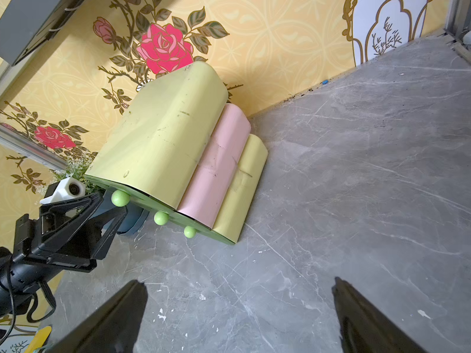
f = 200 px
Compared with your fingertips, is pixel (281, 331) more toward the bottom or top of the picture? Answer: Pixel (281, 331) is nearer the bottom of the picture than the fingertips.
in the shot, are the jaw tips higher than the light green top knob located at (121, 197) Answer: No.
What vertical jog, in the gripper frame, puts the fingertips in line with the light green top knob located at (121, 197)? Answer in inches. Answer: Move 2.5 in down.
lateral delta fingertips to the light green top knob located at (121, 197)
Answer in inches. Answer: Should be 6.4 in left.
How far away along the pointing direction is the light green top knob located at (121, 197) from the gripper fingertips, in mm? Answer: 178 mm in the pointing direction.
